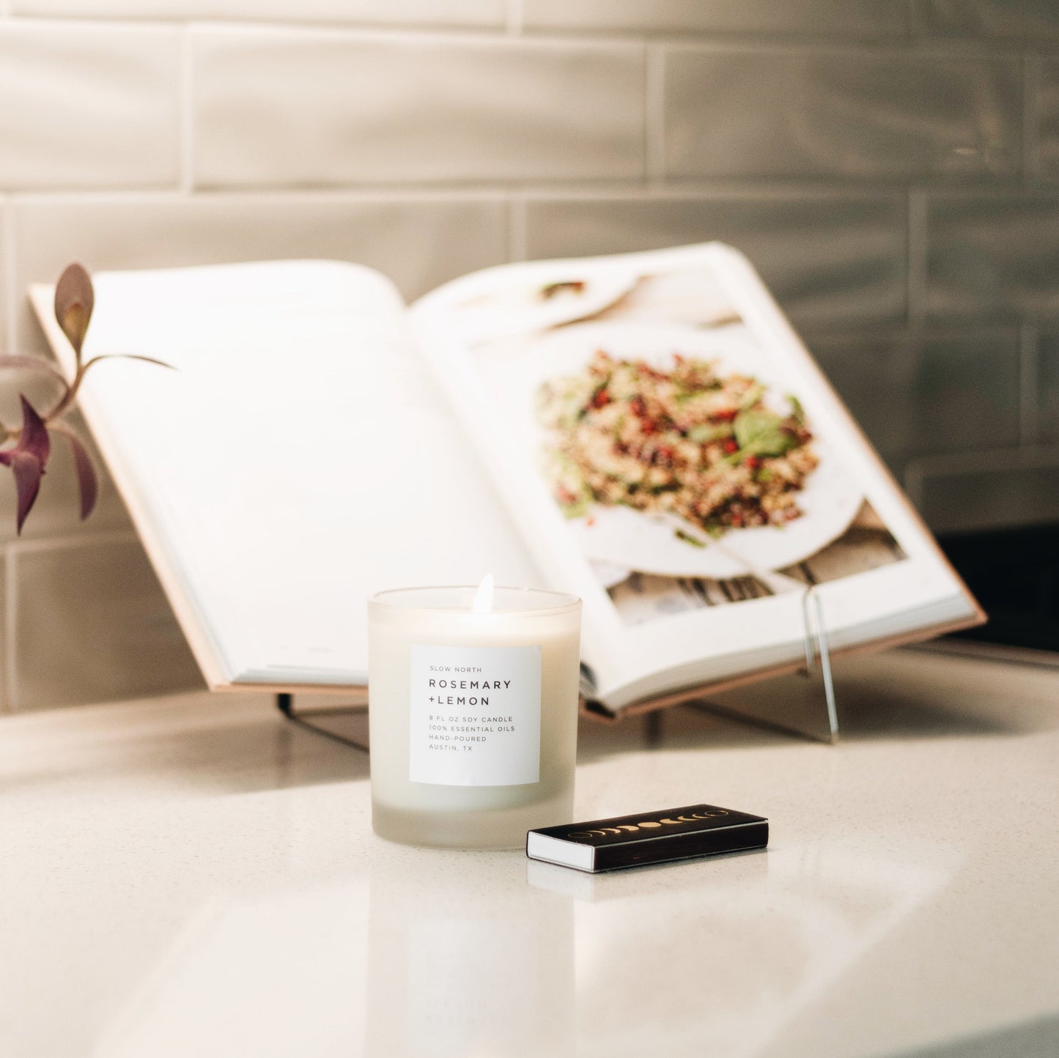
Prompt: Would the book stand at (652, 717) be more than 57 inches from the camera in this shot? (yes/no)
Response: no

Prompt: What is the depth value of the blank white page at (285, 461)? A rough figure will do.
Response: About 41 inches from the camera.

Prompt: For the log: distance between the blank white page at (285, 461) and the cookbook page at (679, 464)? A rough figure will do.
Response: The distance is about 8 inches.

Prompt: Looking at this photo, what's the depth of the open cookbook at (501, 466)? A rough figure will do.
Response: It's 42 inches away.

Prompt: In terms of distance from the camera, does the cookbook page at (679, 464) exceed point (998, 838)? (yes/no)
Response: yes

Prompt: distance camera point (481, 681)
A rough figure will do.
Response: It's roughly 34 inches from the lens.

